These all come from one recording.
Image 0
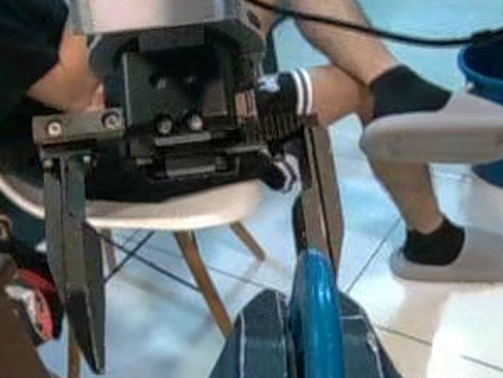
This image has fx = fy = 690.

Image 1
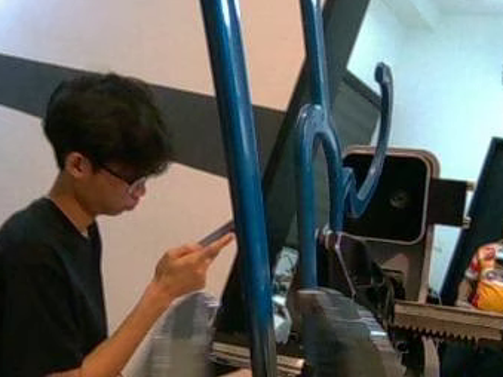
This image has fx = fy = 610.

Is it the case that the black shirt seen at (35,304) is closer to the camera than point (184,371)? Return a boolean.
false
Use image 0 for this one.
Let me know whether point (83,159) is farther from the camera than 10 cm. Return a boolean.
true
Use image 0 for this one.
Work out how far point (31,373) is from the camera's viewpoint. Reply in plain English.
Point (31,373) is at a depth of 56.2 cm.
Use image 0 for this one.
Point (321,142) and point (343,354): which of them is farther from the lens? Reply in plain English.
Ranking point (321,142) and point (343,354) by depth, the farther comes out as point (321,142).
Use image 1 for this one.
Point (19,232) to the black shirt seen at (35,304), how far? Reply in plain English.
As the crow flies, point (19,232) to the black shirt seen at (35,304) is 13.0 cm.
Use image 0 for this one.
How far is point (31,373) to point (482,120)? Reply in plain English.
distance from point (31,373) to point (482,120) is roughly 72.9 cm
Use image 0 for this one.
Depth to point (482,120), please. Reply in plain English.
The scene depth at point (482,120) is 101.0 cm.
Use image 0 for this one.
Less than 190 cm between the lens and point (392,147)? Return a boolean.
true
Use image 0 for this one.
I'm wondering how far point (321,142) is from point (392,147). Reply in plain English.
Point (392,147) and point (321,142) are 82.2 cm apart.
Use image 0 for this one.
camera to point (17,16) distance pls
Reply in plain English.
From the lens, point (17,16) is about 91.5 cm away.
